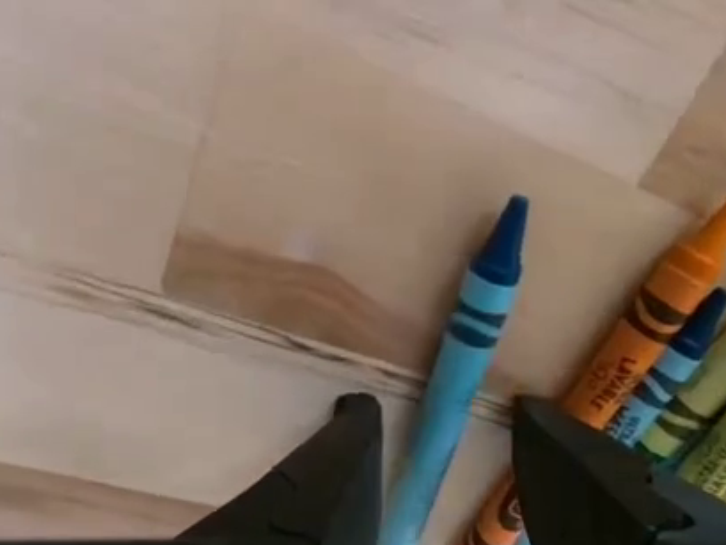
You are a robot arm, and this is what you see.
If I want to set a napkin beside the orange crayon seen at x=680, y=283 on the side facing the blue crayon seen at x=487, y=293, which side of the orange crayon seen at x=680, y=283 is that in the image, left or right? Left
If this photo were cropped to just its right half, would most of the orange crayon seen at x=680, y=283 survive the crop? Yes
